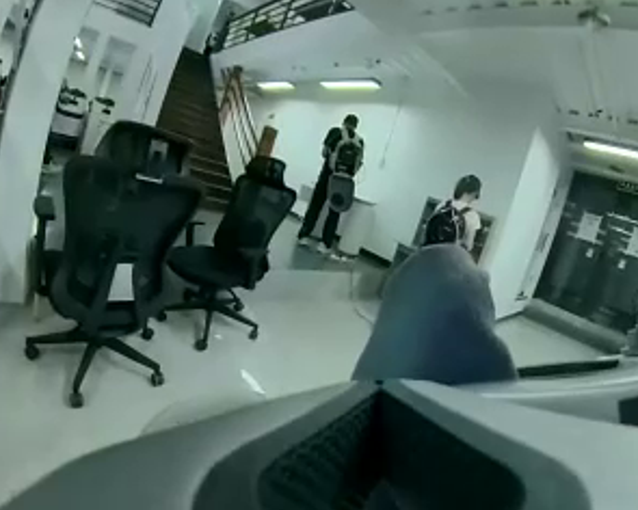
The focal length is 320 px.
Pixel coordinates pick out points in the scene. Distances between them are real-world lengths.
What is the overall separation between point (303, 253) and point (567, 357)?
10.937 ft

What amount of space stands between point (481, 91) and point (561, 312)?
11.500ft

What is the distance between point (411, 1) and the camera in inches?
85.39

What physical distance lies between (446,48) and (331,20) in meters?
1.40

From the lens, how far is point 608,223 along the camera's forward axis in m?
3.72

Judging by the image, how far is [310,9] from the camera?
12.984 ft

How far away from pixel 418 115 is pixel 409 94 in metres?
0.38

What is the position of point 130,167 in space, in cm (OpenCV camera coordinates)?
(-61.9, -27.1, 99.6)

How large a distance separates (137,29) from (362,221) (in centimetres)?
574.4

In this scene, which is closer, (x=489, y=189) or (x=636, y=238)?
(x=489, y=189)

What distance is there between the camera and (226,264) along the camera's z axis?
2010mm

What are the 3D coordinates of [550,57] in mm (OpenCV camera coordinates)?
(1957, -1703, 2078)

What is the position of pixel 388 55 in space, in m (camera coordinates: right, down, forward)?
(0.778, -2.414, 3.448)

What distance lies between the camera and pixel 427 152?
11.595 ft

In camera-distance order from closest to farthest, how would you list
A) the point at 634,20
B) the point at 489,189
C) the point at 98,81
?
the point at 634,20 < the point at 489,189 < the point at 98,81

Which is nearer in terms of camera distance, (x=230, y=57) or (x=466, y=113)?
(x=466, y=113)

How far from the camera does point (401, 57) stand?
11.112 feet

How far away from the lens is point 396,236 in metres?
3.77

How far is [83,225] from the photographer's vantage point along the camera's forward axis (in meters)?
1.05

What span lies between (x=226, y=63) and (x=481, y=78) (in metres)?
4.55

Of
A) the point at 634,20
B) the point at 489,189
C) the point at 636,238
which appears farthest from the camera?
the point at 636,238

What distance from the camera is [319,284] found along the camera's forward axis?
3122 mm
